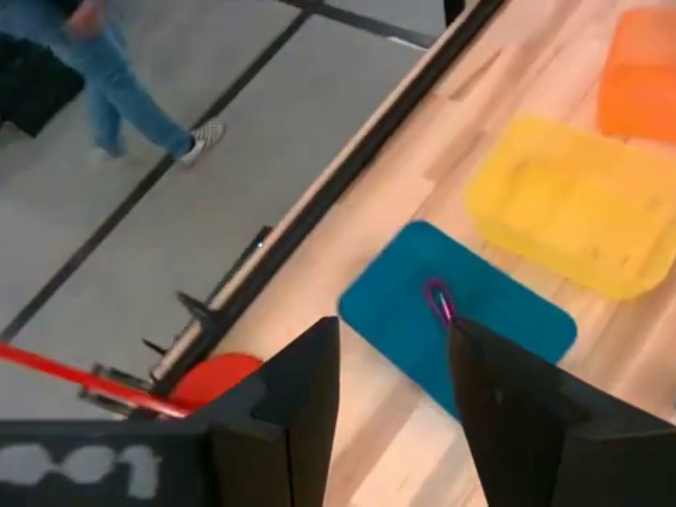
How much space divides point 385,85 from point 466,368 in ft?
6.146

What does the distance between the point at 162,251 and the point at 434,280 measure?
151.9cm

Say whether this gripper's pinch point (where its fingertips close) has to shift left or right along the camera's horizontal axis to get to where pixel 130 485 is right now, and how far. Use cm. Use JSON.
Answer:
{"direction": "left", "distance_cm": 3.1}

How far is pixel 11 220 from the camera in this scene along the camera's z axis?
2145mm

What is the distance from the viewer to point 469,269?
451 mm

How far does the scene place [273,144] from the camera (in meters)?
1.855

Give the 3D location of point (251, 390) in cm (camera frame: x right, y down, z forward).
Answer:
(-1.3, 2.1, 6.9)

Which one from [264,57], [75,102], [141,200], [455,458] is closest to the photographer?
[455,458]

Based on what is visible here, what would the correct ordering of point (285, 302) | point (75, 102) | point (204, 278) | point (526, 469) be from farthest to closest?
point (75, 102), point (204, 278), point (285, 302), point (526, 469)

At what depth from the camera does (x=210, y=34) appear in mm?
2331

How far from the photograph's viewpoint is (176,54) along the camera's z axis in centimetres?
234.1

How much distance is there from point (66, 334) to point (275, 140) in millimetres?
1088

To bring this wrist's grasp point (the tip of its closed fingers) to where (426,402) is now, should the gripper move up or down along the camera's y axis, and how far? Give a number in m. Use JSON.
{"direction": "down", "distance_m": 0.122}

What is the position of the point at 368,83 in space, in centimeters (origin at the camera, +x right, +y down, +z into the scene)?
(12.5, -68.9, 185.2)

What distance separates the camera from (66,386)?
167.6cm

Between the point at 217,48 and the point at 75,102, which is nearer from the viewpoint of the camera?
the point at 217,48

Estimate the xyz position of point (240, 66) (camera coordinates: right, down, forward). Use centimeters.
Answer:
(-45.3, -86.9, 214.6)

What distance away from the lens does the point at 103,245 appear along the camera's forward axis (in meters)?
1.891

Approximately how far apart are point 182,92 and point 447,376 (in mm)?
2137

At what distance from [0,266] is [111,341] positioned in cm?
78.9

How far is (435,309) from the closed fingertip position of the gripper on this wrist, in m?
0.363

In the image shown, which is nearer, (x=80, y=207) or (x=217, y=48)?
(x=80, y=207)

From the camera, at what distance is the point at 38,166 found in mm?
2272

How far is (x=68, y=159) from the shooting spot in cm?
222.4

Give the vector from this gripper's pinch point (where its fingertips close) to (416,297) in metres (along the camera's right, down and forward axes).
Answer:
(0.068, 0.027, 0.370)

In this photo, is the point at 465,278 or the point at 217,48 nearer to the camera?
the point at 465,278

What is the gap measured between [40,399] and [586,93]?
1.938m
